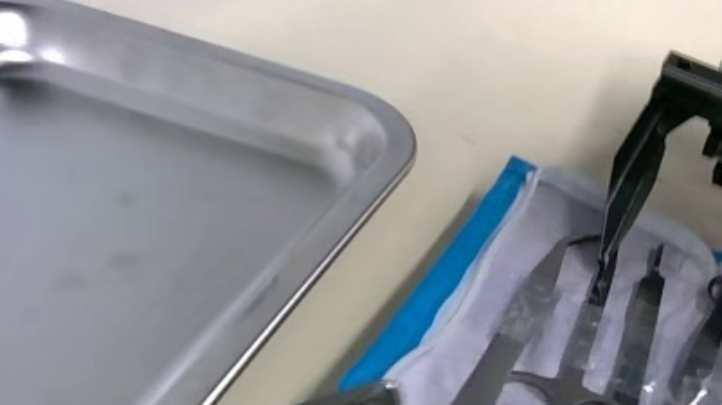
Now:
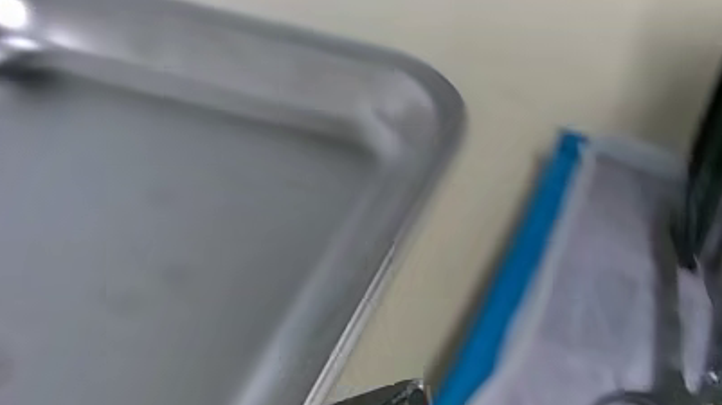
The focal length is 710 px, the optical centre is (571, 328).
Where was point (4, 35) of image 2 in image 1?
[2, 49]
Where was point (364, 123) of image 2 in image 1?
[324, 150]
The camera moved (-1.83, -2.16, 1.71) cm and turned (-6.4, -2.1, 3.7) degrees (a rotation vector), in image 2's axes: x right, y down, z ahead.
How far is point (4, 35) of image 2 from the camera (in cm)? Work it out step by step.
Same point in image 1: (2, 49)
Lens distortion: too large to triangulate
Estimated depth ≈ 26.4 cm
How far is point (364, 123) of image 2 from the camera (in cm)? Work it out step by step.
Same point in image 1: (324, 150)
Lens distortion: small
Corrected for the turn = (324, 150) rotated by (6.4, 2.1, -3.7) degrees = (331, 82)
Parallax in y = 82 - 123 = -41 px
Pixels from centre = 82 - 328 = -246 px
Depth = (focal length × move down - pixels from centre × move ahead) / parallax = (710 × (-2.16) - (-246) × 1.71) / (-41) = (-1533.6 - (-420.66)) / (-41) = -1112.94 / (-41) = 27.1 cm
